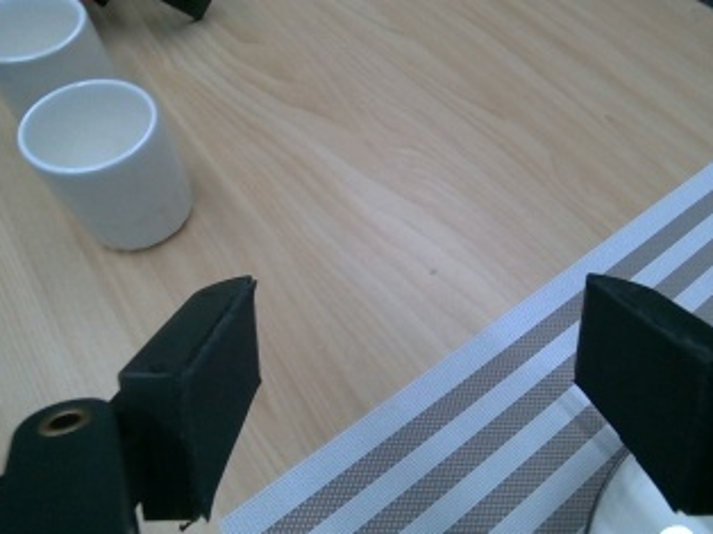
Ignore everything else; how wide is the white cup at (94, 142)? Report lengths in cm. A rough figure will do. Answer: My estimate is 6 cm.
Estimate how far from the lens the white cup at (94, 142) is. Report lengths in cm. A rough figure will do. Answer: It's about 26 cm away.
